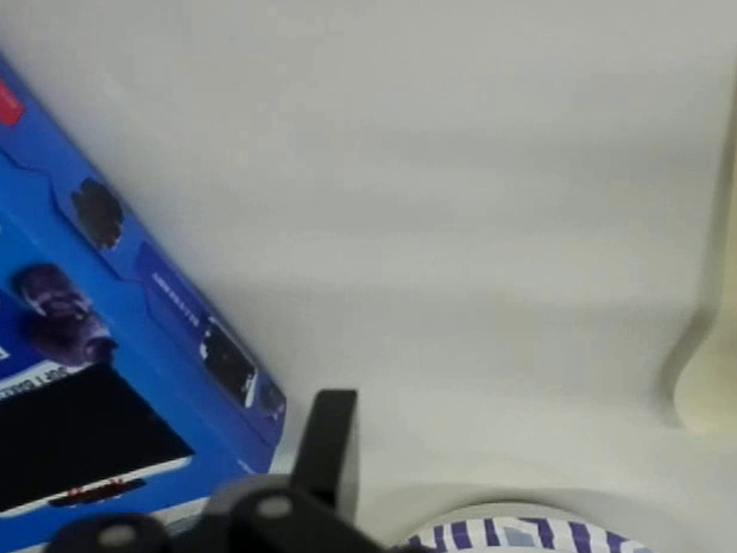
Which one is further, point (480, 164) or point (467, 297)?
point (467, 297)

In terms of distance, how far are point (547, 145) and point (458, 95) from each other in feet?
0.098

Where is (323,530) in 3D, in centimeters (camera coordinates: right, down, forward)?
(-0.6, 3.2, 10.9)

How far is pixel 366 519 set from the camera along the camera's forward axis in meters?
0.375

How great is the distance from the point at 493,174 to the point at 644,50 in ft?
0.178

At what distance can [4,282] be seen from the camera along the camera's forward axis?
24.7 cm

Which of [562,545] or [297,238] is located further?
[562,545]

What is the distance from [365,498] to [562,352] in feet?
0.381

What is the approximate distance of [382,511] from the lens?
0.370 m

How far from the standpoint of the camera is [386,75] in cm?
24.1

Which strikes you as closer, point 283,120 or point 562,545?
point 283,120

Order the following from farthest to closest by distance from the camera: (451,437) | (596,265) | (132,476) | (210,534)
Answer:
(451,437) > (132,476) > (596,265) > (210,534)

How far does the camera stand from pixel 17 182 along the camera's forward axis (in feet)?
0.783

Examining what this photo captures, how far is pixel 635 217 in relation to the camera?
262 mm

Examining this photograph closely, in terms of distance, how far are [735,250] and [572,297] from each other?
53mm

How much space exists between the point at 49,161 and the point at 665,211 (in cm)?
17.8

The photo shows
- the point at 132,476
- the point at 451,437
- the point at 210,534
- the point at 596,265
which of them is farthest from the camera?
the point at 451,437

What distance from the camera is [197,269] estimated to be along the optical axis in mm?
293

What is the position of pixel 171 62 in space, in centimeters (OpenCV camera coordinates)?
(-5.3, -5.8, 24.6)

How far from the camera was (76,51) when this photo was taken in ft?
0.811

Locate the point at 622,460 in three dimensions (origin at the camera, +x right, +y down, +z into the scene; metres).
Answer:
(0.100, 0.073, 0.334)

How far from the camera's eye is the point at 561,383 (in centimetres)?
31.0

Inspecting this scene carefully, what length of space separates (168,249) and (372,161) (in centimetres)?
7.6
